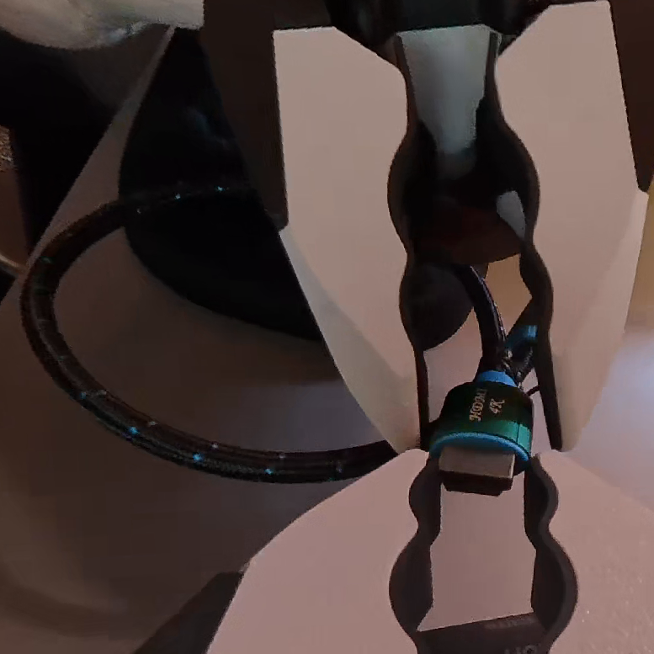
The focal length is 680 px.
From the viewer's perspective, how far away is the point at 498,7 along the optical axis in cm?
16.5

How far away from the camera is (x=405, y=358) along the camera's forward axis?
14.2 centimetres

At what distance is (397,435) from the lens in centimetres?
14.4

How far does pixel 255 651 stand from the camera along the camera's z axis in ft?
0.260

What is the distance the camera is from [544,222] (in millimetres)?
144

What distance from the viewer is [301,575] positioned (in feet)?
0.304
